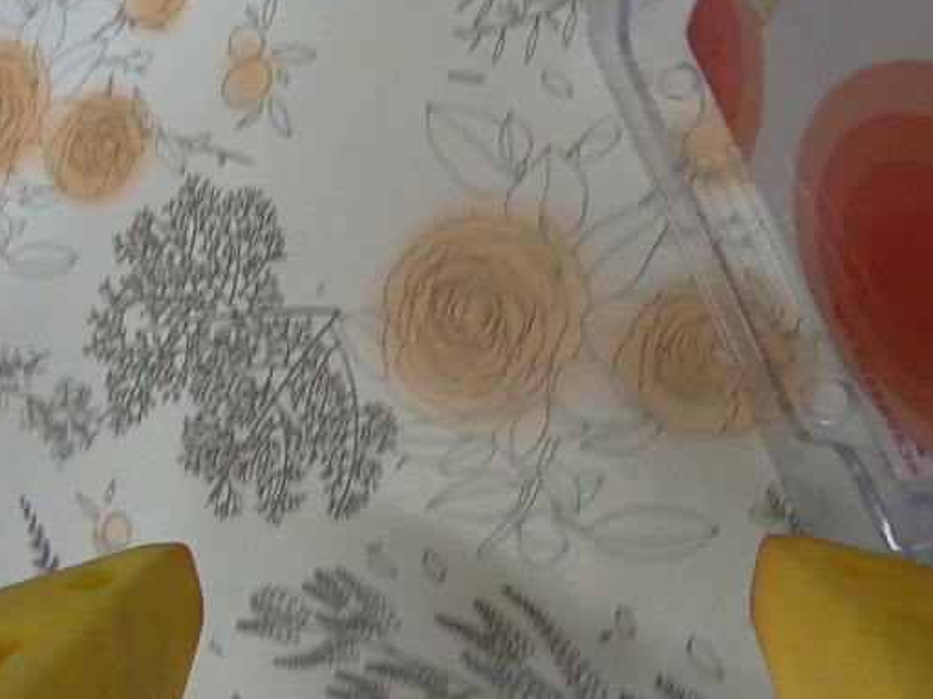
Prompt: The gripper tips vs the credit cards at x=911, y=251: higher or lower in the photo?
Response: Lower.

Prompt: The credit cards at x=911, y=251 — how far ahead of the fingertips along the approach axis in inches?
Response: 0.6 inches.

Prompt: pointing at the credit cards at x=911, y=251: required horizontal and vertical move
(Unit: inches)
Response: Right by 2.2 inches; up by 1.5 inches.

